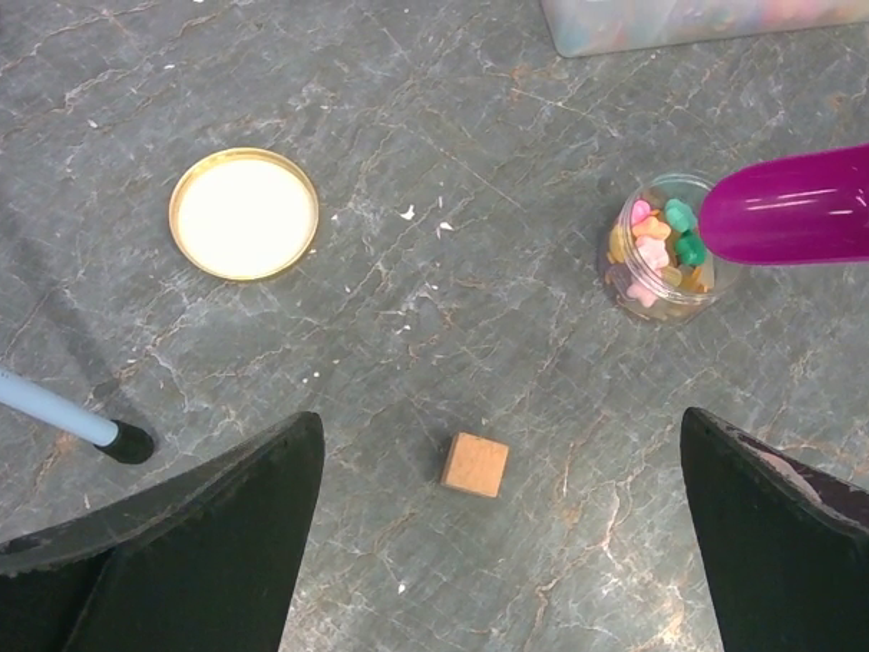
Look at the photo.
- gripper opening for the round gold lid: 85 millimeters
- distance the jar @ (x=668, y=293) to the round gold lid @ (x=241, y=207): 267 millimeters
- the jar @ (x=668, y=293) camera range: 380 millimeters
